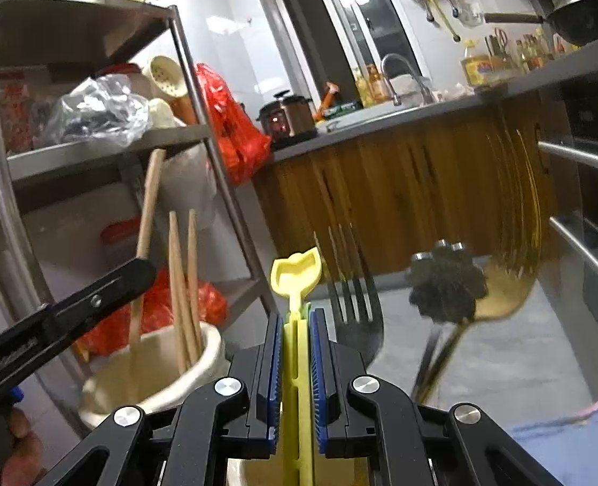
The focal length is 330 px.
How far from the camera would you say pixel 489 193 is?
121.5cm

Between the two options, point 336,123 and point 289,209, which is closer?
point 289,209

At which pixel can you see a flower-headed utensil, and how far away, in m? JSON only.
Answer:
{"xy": [445, 282], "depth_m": 0.093}

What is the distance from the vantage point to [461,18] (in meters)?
1.370

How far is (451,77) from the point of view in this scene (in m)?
1.527

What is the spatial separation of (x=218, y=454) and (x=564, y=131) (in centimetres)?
85.2

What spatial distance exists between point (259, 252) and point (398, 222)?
66.9cm

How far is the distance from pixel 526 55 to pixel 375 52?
967 millimetres

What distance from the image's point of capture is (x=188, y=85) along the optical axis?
75.4 cm

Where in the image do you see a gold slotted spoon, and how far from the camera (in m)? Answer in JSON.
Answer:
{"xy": [509, 285], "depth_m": 0.084}

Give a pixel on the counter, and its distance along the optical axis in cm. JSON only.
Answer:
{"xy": [405, 117], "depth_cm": 124.2}

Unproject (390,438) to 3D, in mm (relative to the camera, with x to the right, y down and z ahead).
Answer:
(20, 42, 61)

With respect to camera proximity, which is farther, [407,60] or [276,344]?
[407,60]

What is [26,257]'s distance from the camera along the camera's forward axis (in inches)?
13.96

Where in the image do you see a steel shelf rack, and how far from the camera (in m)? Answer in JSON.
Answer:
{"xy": [84, 146], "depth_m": 0.456}

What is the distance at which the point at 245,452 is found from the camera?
0.066m

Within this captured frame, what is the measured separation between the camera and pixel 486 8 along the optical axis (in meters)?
1.247

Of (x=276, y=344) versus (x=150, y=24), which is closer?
(x=276, y=344)

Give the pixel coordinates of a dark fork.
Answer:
(354, 296)

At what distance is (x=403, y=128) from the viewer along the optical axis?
4.159ft

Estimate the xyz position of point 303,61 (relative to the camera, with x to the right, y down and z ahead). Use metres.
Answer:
(0.033, -1.210, 1.963)

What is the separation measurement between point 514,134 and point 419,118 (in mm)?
405
